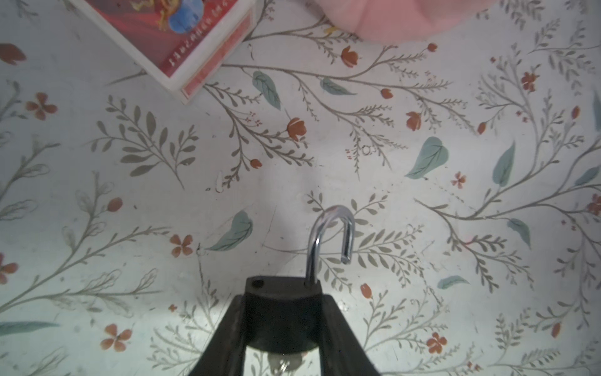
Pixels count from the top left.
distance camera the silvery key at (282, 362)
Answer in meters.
0.062 meters.
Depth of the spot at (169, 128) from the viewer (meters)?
0.113 meters.
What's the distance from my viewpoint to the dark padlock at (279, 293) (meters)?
0.084 meters.
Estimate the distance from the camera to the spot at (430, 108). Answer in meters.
0.137 meters.
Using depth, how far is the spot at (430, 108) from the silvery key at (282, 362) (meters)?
0.156 meters.
